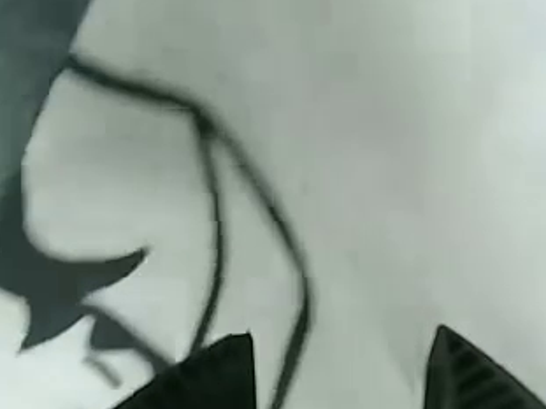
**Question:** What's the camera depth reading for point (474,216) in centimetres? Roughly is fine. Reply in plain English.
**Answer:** It's roughly 16 cm from the lens.

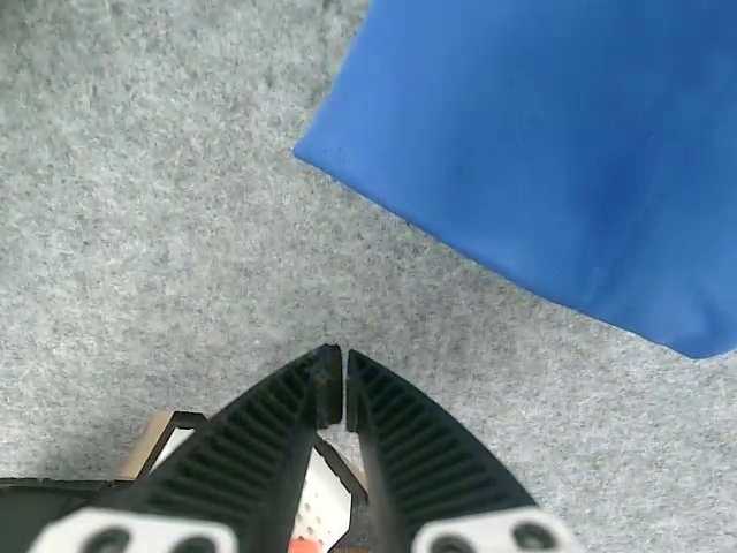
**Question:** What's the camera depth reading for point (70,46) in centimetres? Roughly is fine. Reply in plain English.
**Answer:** It's roughly 18 cm from the lens.

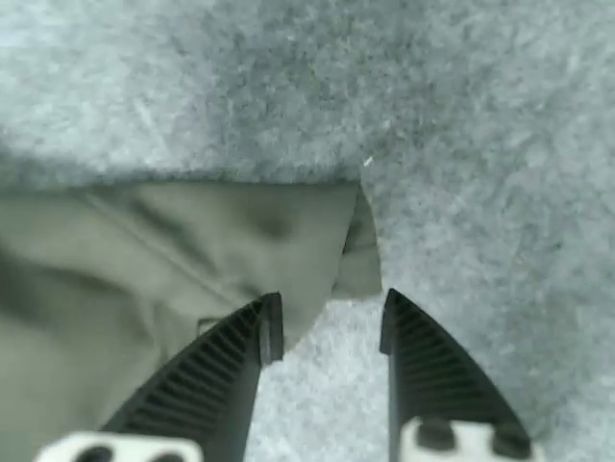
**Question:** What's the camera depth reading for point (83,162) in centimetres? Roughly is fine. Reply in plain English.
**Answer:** It's roughly 15 cm from the lens.

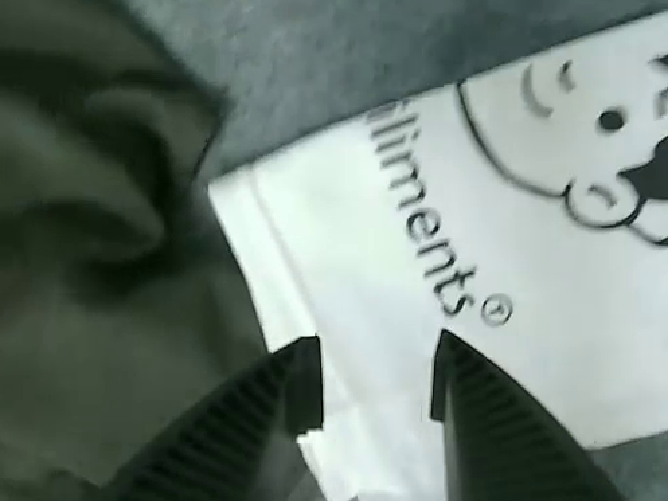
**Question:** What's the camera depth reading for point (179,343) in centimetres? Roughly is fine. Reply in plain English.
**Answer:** It's roughly 20 cm from the lens.

